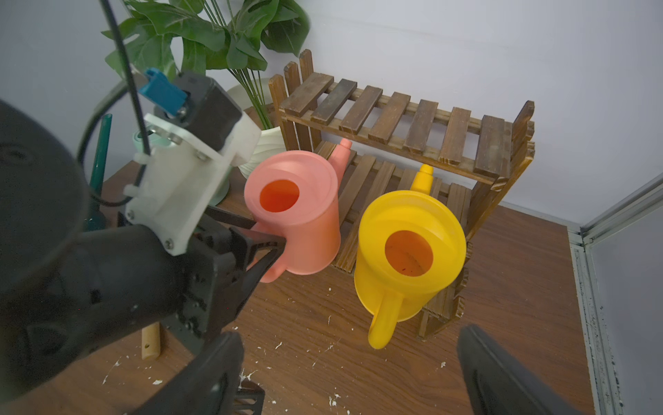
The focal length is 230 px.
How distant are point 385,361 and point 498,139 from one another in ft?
1.143

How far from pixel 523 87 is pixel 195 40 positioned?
0.517 metres

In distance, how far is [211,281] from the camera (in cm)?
14.2

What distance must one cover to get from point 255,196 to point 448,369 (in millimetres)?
387

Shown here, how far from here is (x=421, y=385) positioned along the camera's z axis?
1.199 ft

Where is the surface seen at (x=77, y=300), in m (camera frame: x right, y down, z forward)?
(-0.122, 0.039, 0.107)

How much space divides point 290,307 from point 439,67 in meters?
0.500

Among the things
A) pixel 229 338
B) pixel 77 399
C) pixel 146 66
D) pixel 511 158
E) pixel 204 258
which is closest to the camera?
pixel 229 338

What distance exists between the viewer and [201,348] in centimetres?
15.5

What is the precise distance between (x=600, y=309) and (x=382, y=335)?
0.526 metres

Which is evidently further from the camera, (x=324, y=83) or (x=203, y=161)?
(x=324, y=83)

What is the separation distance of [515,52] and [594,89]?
13.5cm

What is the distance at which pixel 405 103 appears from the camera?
0.330m

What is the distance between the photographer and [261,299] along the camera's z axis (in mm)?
446

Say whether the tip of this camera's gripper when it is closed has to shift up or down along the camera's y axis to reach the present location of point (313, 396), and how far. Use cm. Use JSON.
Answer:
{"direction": "down", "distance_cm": 22.4}

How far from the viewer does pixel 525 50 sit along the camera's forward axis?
368 millimetres

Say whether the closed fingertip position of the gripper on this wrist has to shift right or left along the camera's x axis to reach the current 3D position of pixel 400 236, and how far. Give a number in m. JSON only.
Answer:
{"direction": "right", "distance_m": 0.054}

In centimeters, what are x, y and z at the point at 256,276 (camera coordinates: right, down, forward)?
(-7.4, 5.4, 19.9)

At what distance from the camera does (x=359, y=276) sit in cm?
23.5

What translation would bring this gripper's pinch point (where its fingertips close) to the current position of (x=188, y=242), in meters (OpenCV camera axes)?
(-0.099, -0.031, 0.052)

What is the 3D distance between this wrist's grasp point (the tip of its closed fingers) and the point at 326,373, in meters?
0.350

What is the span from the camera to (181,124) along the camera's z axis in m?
0.132

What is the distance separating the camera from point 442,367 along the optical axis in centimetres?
37.7

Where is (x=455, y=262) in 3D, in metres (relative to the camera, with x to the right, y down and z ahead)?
(0.091, 0.041, 0.189)

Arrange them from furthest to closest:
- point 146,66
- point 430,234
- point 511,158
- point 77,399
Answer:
point 77,399 > point 146,66 > point 511,158 > point 430,234

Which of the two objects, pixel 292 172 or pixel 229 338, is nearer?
pixel 229 338

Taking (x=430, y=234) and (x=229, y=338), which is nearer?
(x=229, y=338)
